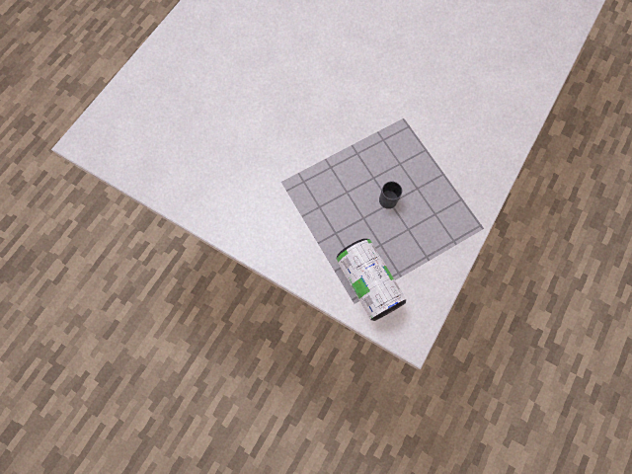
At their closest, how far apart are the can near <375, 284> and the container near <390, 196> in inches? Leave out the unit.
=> 3
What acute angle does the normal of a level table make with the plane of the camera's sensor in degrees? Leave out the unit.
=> 73
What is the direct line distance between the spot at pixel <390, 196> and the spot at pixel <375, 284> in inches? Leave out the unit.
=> 7
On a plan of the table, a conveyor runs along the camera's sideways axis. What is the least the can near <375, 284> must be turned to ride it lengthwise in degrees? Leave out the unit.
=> 62
